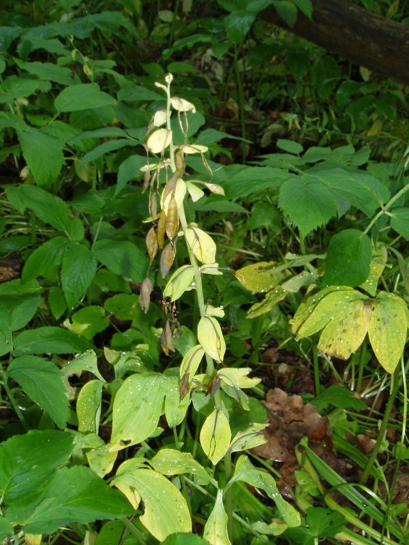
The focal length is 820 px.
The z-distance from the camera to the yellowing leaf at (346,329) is 47cm.
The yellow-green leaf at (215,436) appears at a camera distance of 41cm.
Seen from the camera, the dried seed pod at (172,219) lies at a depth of 36cm.
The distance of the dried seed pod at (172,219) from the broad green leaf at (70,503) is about 14cm.
